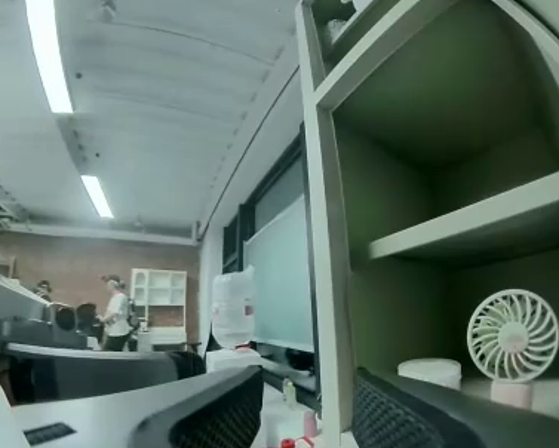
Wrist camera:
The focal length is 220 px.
The spot at pixel 285,217 is how far from the camera? -> Depth: 2.13 m.
Work out how far the spot at pixel 356,290 is from the camera's viewpoint. -> Somewhere near 0.27 m.
So which is further, the spot at pixel 230,98 or the spot at pixel 323,230? -> Farther: the spot at pixel 230,98
Work out how far the spot at pixel 356,290 is from the spot at pixel 420,226. -> About 0.12 m apart.
Determine whether the spot at pixel 190,79 is positioned at a distance of less than 0.7 m from the camera. -> no
I'd like the distance from the camera to the spot at pixel 175,236. -> It's roughly 4.06 m from the lens.
